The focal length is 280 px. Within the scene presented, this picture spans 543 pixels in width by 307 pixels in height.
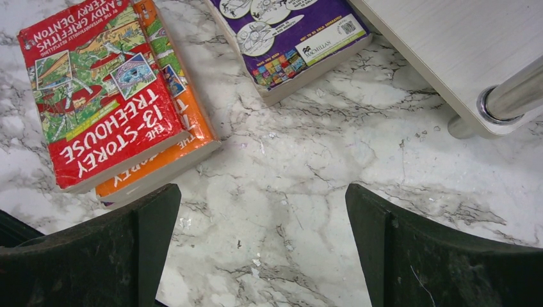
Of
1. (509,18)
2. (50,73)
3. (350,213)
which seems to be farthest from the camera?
(50,73)

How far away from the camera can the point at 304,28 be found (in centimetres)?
29.1

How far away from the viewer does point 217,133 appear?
1.047 feet

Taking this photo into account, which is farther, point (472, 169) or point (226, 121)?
point (226, 121)

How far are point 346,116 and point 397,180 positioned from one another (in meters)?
0.08

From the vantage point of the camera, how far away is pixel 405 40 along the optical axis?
22.5 centimetres

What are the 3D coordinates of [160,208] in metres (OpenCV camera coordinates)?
(-0.050, 0.023, 0.121)

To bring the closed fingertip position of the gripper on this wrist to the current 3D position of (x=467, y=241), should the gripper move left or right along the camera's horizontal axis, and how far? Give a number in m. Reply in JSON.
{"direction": "right", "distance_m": 0.057}

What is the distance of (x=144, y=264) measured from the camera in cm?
10.7

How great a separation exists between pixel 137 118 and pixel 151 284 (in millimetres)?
195

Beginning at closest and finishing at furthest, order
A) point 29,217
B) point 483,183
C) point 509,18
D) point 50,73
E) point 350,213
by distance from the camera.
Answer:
point 350,213 → point 509,18 → point 483,183 → point 50,73 → point 29,217

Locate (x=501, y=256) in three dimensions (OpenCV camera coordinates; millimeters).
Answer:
(41, 18, 49)

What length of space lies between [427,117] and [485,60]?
7.3 cm

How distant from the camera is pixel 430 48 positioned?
0.22 metres

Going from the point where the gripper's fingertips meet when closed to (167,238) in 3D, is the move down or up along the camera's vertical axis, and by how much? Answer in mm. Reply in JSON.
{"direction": "down", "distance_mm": 21}

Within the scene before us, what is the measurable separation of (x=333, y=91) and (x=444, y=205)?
6.10 inches

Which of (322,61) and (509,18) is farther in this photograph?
(322,61)

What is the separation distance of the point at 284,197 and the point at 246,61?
0.488ft

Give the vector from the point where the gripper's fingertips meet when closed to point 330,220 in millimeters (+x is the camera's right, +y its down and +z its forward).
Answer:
(63, 47, 128)

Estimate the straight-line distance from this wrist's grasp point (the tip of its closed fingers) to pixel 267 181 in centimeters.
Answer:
14.9

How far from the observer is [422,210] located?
0.26 m

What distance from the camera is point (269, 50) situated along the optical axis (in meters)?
0.29

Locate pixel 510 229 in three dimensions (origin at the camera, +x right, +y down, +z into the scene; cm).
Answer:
(20.9, 6.5, 24.3)

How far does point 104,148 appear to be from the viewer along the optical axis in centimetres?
26.4

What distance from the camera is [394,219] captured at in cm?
9.3

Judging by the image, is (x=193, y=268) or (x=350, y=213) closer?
(x=350, y=213)

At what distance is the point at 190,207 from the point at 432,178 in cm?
25.3
